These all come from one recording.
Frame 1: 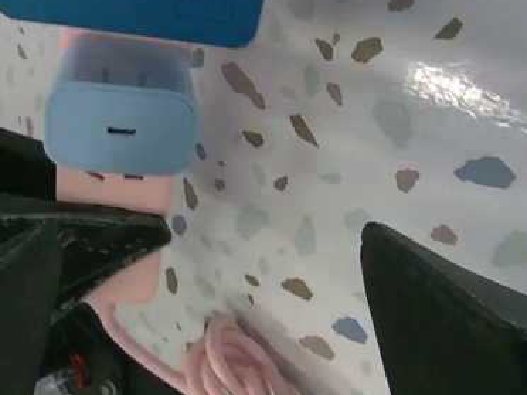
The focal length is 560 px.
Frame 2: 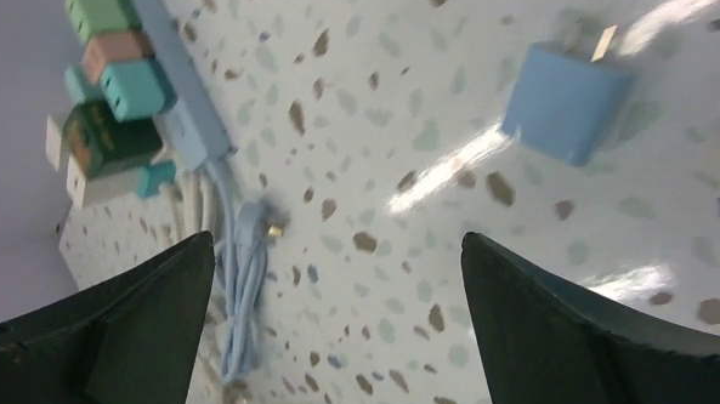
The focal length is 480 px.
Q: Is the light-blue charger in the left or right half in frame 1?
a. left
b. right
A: a
